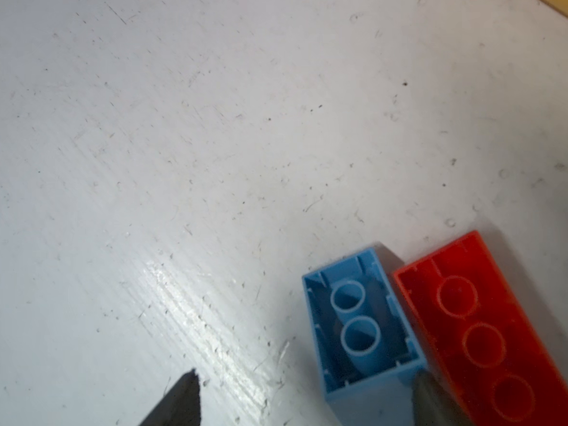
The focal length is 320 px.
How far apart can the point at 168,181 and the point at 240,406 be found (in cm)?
10.0

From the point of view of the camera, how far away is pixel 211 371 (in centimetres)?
14.2

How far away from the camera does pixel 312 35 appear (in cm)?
15.5

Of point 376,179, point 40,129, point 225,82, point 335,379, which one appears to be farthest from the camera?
point 40,129

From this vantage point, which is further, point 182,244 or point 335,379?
point 182,244

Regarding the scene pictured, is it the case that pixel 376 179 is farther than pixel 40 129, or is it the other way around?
pixel 40 129

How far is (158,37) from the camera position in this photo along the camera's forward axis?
17.5 cm

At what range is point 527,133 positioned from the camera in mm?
126

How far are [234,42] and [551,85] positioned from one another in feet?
0.480

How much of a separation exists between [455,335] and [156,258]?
0.128 m

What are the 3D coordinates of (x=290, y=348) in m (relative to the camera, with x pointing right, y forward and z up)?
(0.003, 0.136, -0.053)

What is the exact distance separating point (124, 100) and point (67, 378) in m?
0.128

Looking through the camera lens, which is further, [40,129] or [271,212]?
[40,129]

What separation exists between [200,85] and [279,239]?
8.4 cm

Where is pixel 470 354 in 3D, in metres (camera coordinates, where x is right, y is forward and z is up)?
(0.061, 0.102, -0.043)

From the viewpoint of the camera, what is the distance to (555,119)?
0.125 m

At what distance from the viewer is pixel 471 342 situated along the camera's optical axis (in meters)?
0.104

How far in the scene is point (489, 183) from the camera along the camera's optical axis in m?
0.127

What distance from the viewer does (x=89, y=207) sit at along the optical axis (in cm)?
16.8

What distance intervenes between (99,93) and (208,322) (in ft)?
0.417

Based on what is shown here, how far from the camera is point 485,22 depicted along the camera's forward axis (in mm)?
137

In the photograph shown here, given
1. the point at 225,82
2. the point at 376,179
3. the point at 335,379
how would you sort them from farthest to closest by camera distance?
1. the point at 225,82
2. the point at 376,179
3. the point at 335,379

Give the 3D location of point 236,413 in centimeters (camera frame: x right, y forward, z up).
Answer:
(-1.9, 13.8, -7.7)
